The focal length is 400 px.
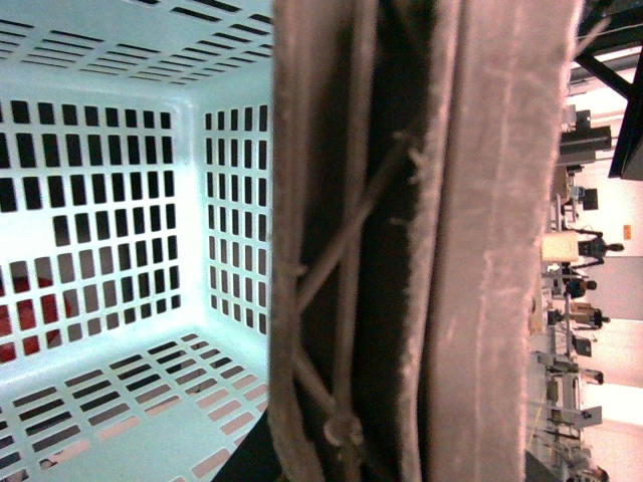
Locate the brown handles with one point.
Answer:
(472, 242)

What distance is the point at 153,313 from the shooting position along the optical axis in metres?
0.089
